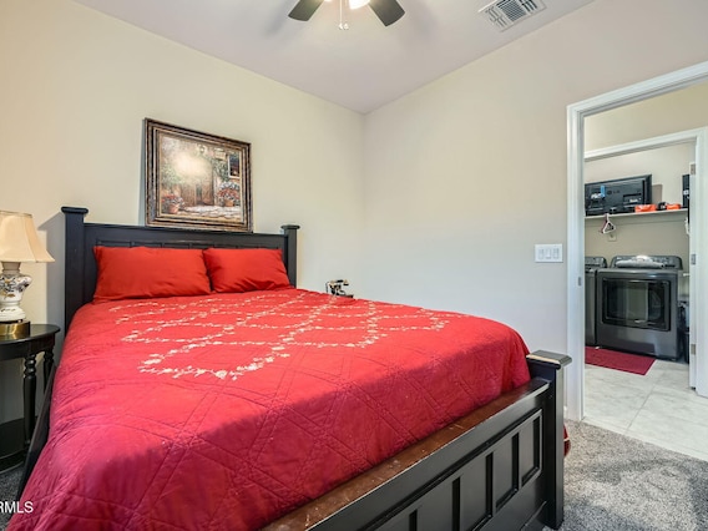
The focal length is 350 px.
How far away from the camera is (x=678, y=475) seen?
5.77ft

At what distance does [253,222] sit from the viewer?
3.09 meters

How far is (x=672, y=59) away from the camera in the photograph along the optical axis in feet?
6.65

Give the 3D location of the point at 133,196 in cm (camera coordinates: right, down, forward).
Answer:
(-160, -50, 249)

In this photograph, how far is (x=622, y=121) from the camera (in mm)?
3503

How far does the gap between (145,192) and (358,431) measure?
246 centimetres

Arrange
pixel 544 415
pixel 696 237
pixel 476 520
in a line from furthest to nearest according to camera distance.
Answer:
pixel 696 237 → pixel 544 415 → pixel 476 520

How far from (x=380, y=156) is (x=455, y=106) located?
960 mm

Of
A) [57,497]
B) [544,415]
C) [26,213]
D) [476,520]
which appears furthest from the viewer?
[26,213]

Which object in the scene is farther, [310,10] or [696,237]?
[696,237]

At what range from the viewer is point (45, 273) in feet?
7.05

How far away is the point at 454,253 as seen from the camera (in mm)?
3110

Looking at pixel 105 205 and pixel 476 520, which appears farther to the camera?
pixel 105 205

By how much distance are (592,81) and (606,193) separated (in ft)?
8.47

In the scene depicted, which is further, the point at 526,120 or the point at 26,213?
the point at 526,120

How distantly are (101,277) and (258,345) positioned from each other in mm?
1679

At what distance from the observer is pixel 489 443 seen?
1.11 meters

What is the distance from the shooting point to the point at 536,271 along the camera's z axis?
257 centimetres

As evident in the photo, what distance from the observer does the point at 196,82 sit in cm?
277

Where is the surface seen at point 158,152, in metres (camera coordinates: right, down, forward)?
(-1.45, -0.84, 2.55)

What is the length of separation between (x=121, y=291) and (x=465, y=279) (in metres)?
2.55

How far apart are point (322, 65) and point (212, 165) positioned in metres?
1.26

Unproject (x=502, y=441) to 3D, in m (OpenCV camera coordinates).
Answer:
(0.49, 0.58, 1.16)
